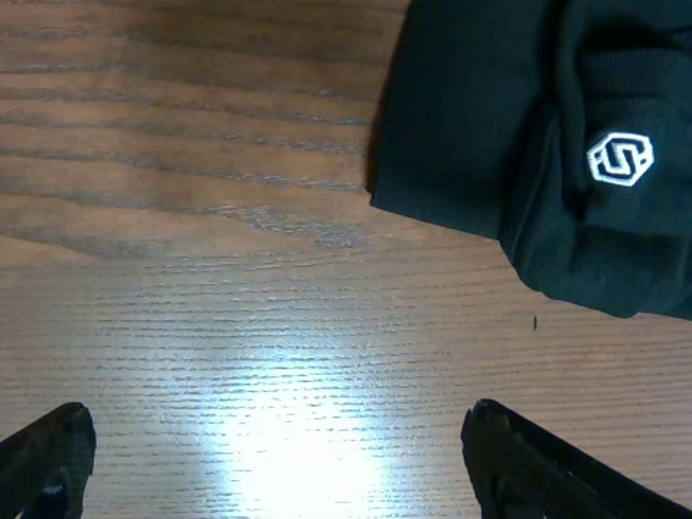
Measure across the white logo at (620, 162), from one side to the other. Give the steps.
True span ≈ 1.6 cm
Edge pixels: (620, 133), (620, 185)
Span in the image = 185 - 133 = 52 px
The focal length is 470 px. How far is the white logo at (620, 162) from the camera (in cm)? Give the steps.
Distance from the camera = focal length * true span / span in the image = 470 * 1.6 / 52 = 14.5 cm
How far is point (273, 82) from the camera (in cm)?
17.4
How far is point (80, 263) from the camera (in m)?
0.183
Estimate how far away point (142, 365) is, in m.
0.193
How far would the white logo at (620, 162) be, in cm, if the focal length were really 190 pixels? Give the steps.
Distance from the camera = focal length * true span / span in the image = 190 * 1.6 / 52 = 5.8 cm
